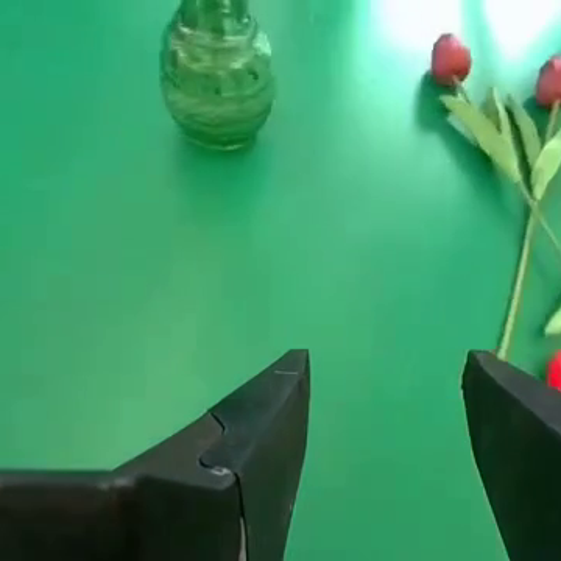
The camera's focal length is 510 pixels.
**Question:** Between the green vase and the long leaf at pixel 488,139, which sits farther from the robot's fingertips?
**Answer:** The long leaf.

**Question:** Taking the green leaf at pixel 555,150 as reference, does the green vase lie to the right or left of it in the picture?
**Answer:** Left.

